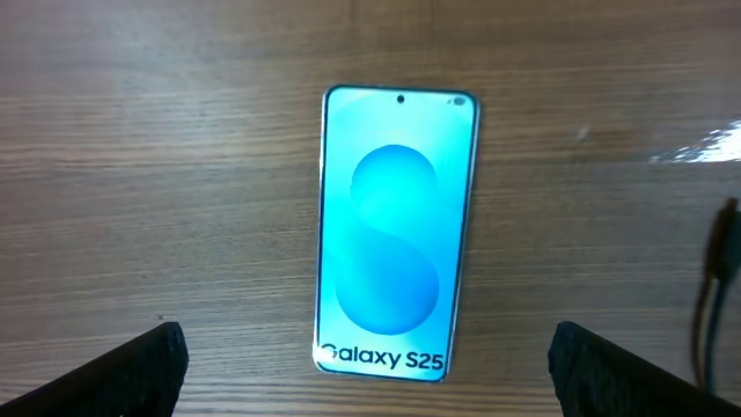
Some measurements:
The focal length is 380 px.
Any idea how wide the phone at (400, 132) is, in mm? 70 millimetres
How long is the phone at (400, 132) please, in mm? 144 millimetres
